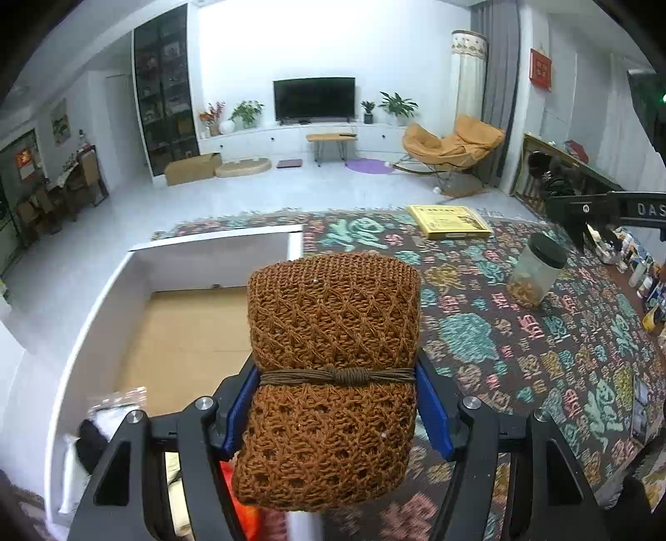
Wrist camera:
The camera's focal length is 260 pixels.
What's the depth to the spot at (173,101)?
6.2 feet
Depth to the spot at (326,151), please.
7.9 feet
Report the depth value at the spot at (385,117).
7.7 feet
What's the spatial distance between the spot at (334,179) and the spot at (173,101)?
7.2 feet
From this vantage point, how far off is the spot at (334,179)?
7.0 feet
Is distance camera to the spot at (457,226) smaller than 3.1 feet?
yes
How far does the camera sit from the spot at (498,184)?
7.1 feet
